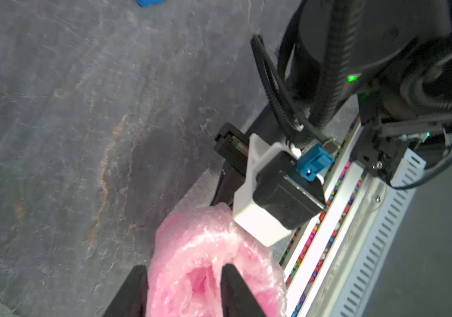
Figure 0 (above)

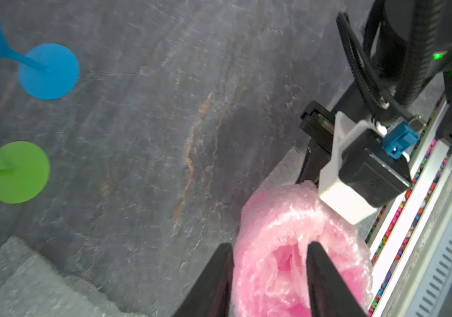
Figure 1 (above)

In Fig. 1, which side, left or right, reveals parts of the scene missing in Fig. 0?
left
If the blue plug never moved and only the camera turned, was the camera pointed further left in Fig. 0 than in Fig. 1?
no
